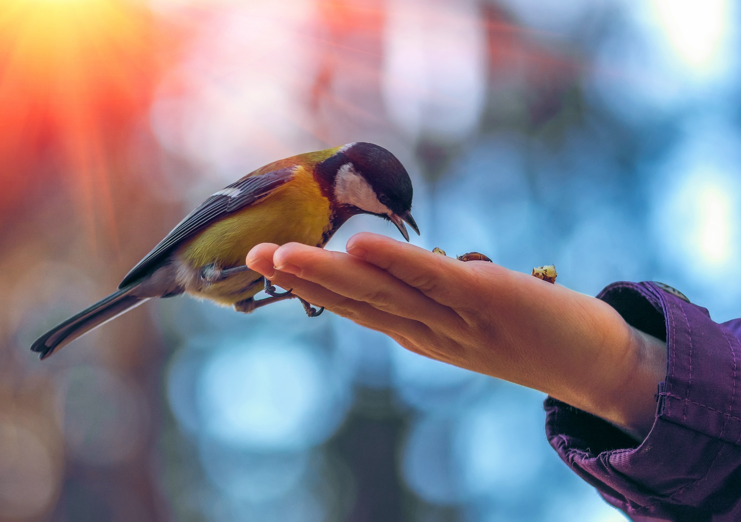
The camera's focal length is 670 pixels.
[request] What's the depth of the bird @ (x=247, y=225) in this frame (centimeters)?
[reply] 20.1
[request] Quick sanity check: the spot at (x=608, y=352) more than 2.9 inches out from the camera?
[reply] yes
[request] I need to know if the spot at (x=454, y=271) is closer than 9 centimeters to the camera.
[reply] no
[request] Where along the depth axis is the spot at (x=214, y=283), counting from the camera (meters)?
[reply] 0.202
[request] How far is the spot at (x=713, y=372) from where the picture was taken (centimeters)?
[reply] 16.1
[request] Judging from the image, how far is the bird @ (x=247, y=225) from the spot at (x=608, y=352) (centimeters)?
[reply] 10.9
